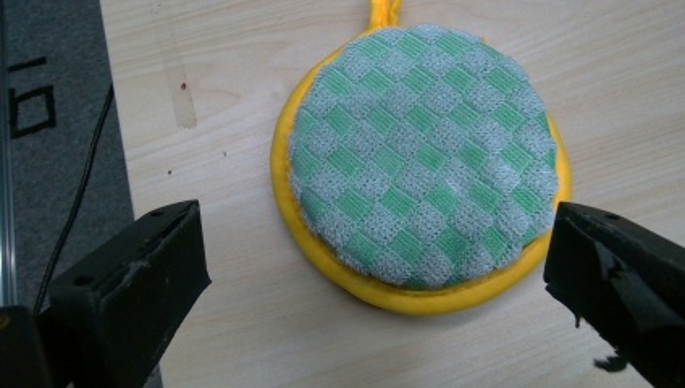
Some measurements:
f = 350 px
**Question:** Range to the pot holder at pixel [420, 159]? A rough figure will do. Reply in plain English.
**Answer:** The camera is separated from the pot holder at pixel [420, 159] by 13 cm.

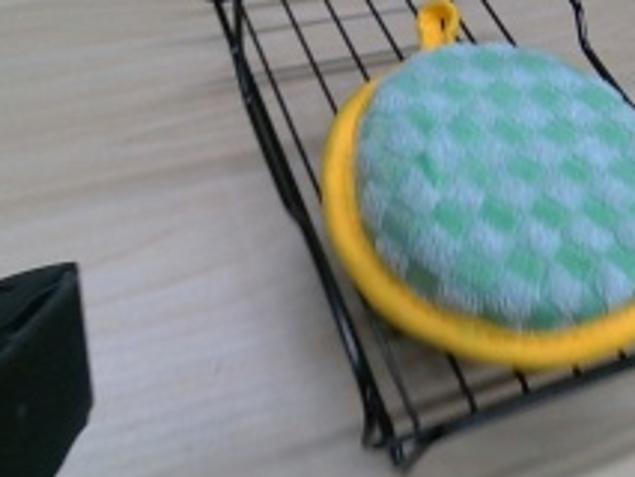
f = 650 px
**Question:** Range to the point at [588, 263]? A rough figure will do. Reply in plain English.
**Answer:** The camera is separated from the point at [588, 263] by 18 cm.

